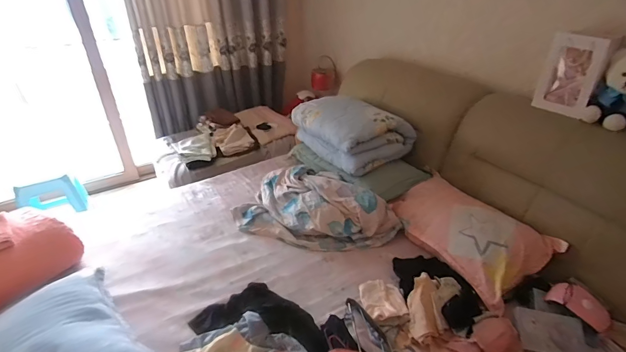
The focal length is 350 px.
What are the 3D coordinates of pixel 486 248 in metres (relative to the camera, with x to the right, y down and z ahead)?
(0.682, 0.288, 1.384)

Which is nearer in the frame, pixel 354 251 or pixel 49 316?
pixel 49 316

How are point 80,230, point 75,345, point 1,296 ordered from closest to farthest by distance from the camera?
point 75,345 → point 1,296 → point 80,230

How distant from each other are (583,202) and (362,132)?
38.36 inches

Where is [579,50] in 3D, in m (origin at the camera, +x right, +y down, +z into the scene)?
(1.092, -0.513, 1.440)

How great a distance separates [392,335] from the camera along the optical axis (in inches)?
47.52

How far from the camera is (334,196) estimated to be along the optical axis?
1606 mm

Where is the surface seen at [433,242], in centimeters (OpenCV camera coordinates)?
(51.5, 28.6, 150.2)

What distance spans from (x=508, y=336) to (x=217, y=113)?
231.1 centimetres

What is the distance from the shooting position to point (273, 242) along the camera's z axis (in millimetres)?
1590

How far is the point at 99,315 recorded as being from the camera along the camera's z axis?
113.4 cm

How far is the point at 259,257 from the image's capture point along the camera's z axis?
1522 mm

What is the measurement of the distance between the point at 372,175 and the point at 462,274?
635 millimetres

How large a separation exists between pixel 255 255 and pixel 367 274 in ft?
1.599

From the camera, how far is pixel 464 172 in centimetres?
172.1

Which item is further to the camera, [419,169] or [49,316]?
[419,169]

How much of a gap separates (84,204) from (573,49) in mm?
2770

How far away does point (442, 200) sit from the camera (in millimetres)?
1584

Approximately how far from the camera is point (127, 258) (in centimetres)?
150.8

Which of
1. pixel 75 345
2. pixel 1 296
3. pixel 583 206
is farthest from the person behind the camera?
pixel 583 206

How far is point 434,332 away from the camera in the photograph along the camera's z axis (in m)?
1.155

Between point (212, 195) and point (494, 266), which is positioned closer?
point (494, 266)

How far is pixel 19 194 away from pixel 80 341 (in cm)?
168.1
